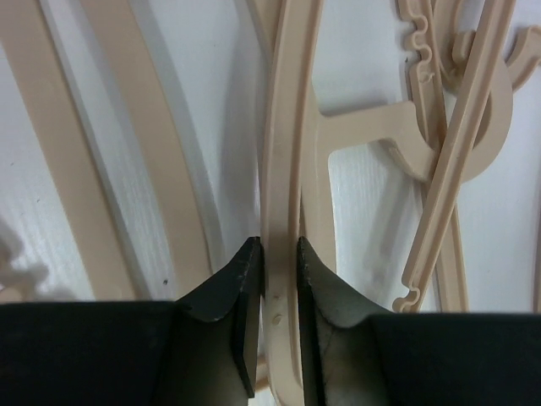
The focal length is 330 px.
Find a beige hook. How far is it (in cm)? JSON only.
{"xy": [25, 35], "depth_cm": 12.1}
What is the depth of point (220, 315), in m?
0.07
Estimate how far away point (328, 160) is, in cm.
15.7
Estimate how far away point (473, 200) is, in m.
0.20
